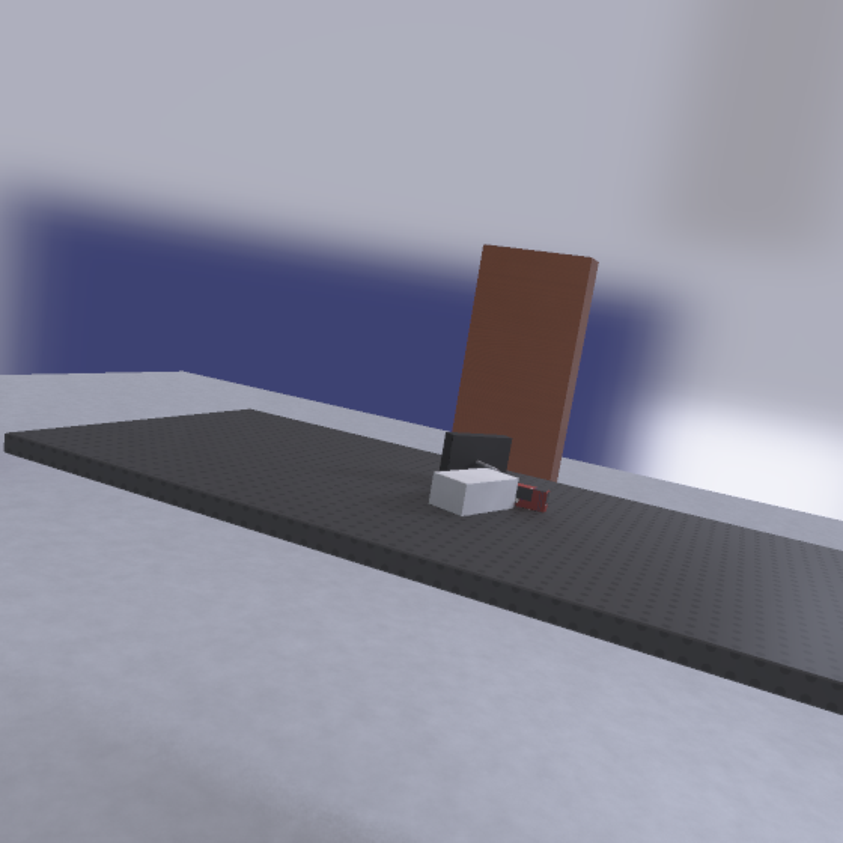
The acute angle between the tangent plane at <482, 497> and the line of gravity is 0°.
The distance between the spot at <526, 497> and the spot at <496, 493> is 2.9 in.
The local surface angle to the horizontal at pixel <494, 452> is 90°.
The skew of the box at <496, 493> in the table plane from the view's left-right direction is 47°.
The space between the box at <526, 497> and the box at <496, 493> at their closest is 0.4 in.
